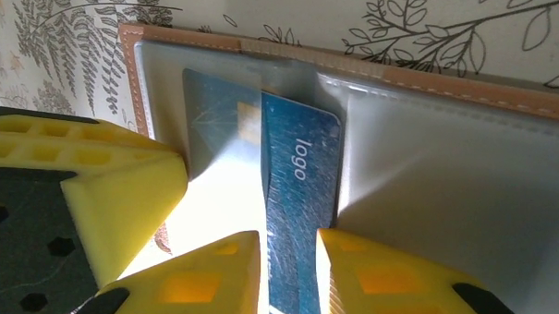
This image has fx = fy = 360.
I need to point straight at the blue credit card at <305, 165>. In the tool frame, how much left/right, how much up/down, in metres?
0.004 m right, 0.021 m up

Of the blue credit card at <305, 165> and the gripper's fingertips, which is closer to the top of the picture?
the blue credit card at <305, 165>

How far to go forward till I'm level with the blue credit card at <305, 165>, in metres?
0.007 m

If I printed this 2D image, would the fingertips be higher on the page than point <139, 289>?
yes

